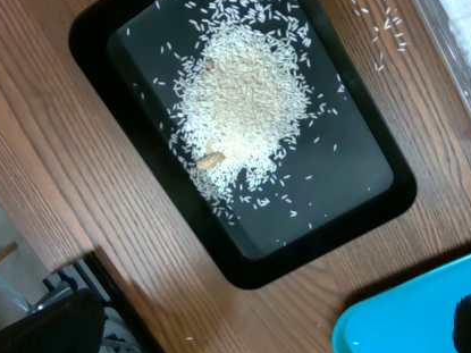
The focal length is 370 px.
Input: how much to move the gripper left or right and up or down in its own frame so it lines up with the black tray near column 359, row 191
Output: Right by 0.073 metres, down by 0.090 metres.
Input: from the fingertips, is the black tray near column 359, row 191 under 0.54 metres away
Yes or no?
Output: Yes.
